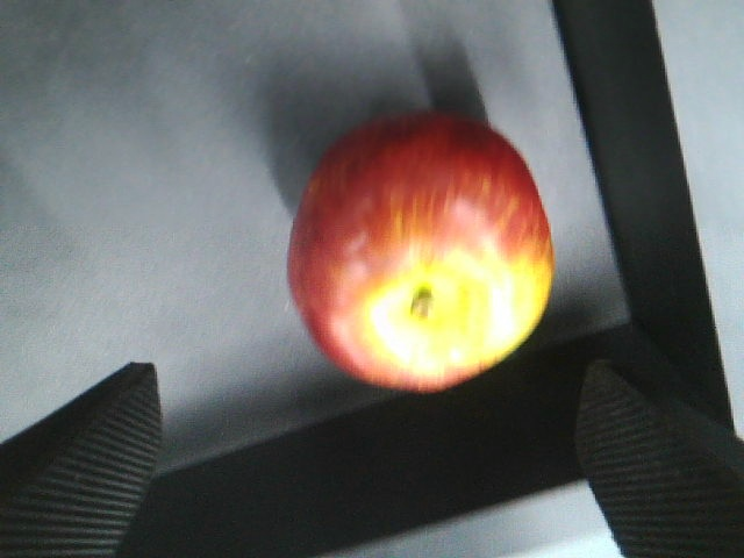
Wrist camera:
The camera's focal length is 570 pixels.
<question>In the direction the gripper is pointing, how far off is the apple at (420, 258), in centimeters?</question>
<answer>2.5</answer>
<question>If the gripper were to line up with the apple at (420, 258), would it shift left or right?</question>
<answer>right</answer>
